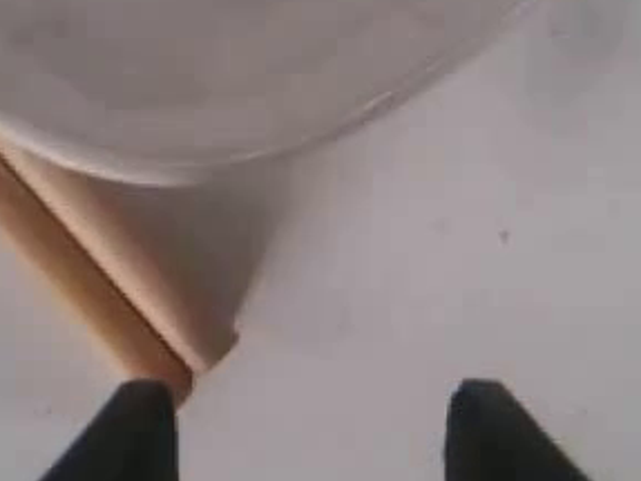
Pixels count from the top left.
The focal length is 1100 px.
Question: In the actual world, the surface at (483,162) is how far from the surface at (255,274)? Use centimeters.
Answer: Just about 3.5 centimeters.

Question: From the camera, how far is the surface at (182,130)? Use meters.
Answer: Maybe 0.139 meters.

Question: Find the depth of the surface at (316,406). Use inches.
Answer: I'd estimate 5.8 inches.

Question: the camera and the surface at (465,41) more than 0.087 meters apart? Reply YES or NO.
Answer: YES

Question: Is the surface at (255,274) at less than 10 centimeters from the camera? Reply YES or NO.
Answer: NO

